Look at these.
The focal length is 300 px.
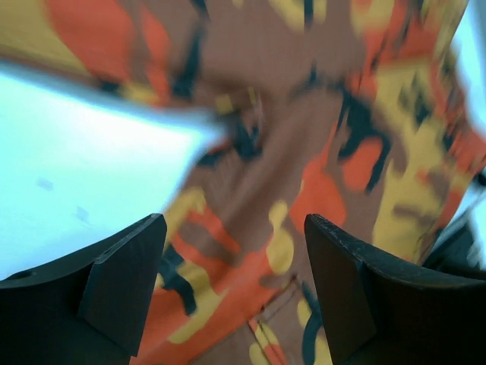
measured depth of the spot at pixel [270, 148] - 25.1 centimetres
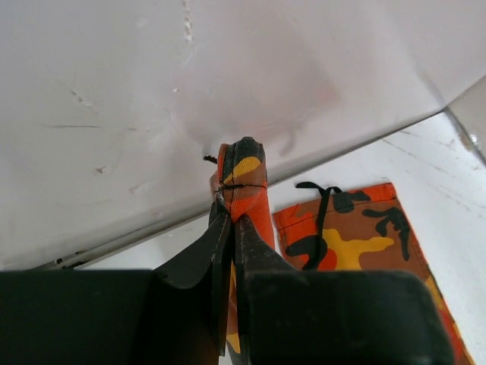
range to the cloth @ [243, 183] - 13.9 centimetres
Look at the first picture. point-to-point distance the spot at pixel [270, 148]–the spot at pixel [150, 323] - 16.0 centimetres
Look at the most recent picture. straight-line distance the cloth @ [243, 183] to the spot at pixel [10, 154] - 11.9 centimetres
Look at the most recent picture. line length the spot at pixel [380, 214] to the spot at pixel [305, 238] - 11.4 centimetres
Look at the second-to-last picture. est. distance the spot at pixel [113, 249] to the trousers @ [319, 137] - 22.6 centimetres
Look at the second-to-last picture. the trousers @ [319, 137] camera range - 28.0 centimetres
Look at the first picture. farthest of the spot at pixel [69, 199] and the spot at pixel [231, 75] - the spot at pixel [231, 75]
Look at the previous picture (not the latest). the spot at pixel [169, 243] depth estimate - 21.1 centimetres
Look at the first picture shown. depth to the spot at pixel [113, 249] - 9.6 centimetres
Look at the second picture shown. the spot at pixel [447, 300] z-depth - 39.5 centimetres
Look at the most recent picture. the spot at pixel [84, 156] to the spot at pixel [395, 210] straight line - 40.0 centimetres
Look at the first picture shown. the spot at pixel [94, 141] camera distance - 19.3 centimetres
